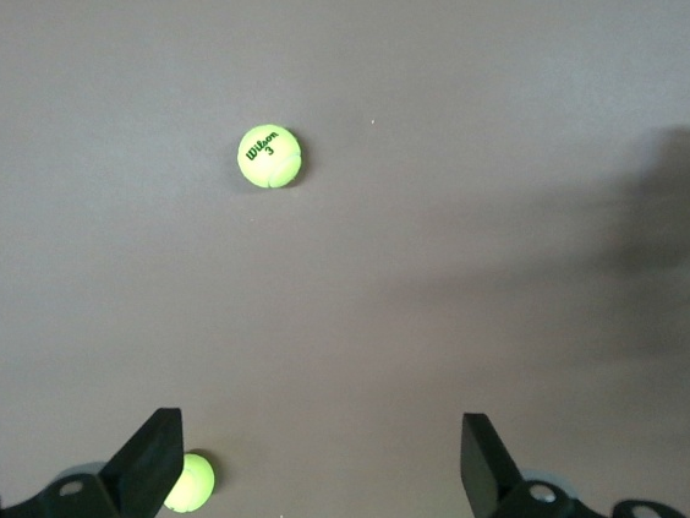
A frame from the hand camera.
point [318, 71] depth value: 54 centimeters
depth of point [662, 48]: 53 centimeters
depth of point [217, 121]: 55 centimeters
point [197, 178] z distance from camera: 56 centimeters
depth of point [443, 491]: 63 centimeters
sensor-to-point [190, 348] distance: 60 centimeters
